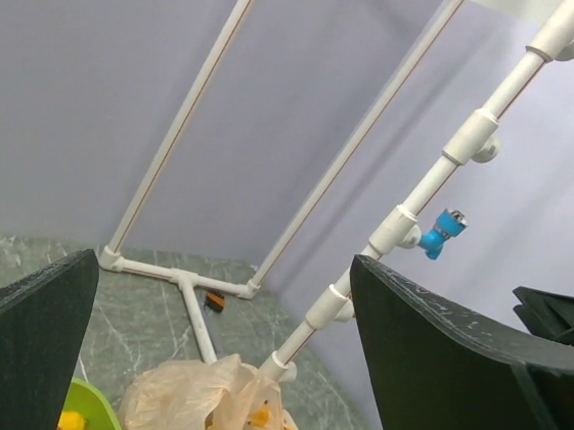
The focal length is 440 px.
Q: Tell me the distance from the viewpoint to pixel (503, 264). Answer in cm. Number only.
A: 92.2
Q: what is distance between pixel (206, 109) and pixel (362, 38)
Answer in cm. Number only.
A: 40.3
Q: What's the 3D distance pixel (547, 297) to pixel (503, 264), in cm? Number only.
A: 32.8
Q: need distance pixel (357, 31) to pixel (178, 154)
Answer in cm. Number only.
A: 48.6
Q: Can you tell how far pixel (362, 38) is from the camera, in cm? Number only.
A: 102.1
